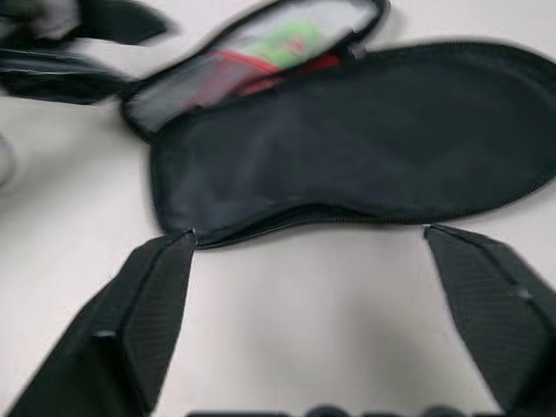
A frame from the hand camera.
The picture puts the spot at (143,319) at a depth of 6.5cm.
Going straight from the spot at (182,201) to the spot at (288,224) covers 7.2cm.
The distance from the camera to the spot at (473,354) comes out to 7.8cm.
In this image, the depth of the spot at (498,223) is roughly 16.3cm.
